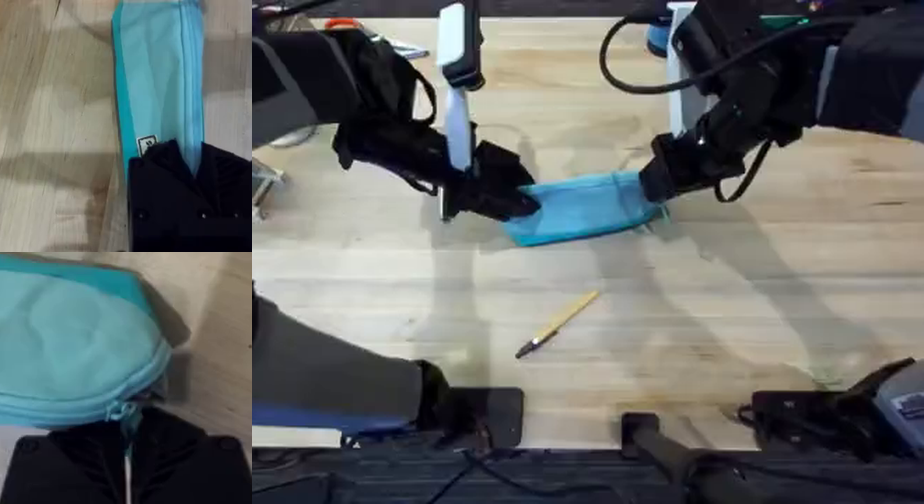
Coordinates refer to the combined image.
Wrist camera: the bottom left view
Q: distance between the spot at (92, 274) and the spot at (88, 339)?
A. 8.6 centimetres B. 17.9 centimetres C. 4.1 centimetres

C. 4.1 centimetres

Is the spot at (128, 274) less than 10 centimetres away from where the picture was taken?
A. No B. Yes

A. No

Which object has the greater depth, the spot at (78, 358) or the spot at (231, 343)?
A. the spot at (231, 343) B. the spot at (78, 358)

A. the spot at (231, 343)

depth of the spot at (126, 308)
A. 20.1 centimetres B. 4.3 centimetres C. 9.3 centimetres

A. 20.1 centimetres

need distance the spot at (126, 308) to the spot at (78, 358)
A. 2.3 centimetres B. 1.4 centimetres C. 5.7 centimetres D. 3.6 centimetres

D. 3.6 centimetres

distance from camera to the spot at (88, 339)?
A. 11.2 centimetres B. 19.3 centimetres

B. 19.3 centimetres

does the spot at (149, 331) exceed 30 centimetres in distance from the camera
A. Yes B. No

B. No

